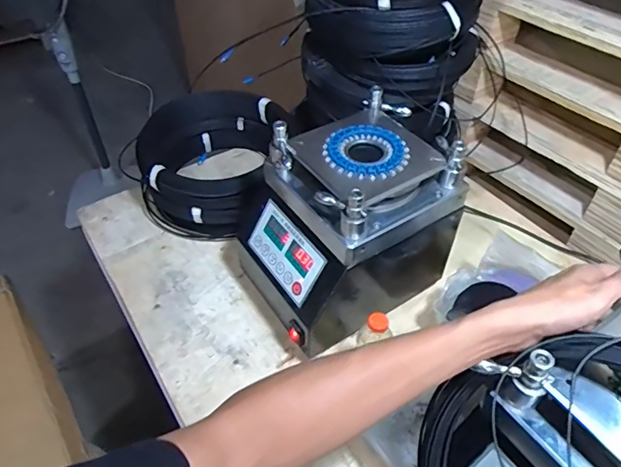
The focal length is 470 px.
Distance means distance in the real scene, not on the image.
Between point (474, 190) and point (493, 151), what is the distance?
15.5cm

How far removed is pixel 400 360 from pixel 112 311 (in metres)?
1.489

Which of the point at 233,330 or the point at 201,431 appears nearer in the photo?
the point at 201,431

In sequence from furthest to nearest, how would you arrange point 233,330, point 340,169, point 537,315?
point 233,330 > point 340,169 > point 537,315

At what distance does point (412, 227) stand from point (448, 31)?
1.334ft

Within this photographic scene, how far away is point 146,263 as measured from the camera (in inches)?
34.35

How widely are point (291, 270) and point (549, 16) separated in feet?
2.283

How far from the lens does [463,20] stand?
2.829 ft

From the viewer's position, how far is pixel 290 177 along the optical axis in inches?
27.48

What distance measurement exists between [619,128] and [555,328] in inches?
24.26

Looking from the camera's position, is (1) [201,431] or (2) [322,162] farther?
(2) [322,162]

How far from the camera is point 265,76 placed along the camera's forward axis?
58.40 inches

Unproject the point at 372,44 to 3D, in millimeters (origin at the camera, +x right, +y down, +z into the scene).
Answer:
(112, -343, 860)

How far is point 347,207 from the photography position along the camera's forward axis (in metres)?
0.573

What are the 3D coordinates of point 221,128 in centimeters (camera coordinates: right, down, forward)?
(-20.2, -23.8, 108.0)

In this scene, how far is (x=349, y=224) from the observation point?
1.933 feet

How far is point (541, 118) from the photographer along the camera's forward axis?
1.074 meters

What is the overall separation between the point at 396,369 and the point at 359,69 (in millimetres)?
676

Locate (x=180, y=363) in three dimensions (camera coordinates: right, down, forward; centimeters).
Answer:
(-20.2, 20.2, 73.8)

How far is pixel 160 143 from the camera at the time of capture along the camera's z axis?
3.400 ft

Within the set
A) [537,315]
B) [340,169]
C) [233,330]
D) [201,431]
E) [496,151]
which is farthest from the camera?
[496,151]

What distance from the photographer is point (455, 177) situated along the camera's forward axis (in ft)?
2.160

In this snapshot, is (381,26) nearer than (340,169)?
No
